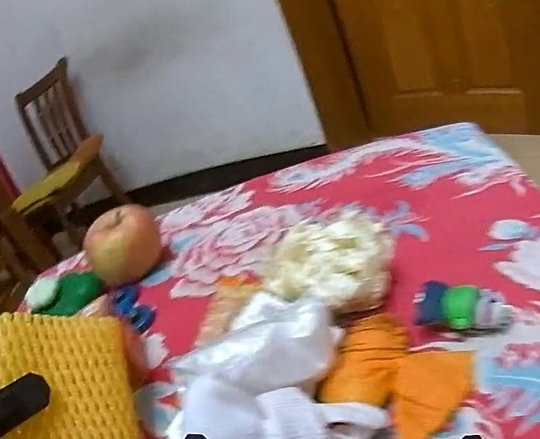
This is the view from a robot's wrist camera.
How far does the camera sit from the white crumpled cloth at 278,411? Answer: 12.8 cm
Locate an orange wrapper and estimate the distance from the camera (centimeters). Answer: 394,376, 16.8 cm
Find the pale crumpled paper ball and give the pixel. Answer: 333,256
